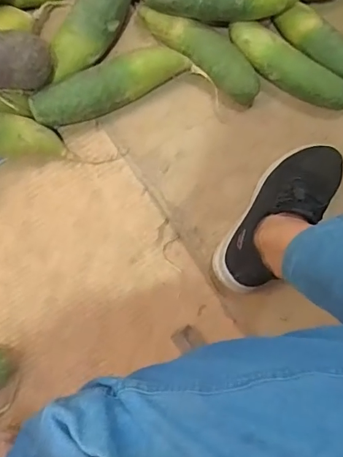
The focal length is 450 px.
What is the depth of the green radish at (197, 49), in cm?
61.5
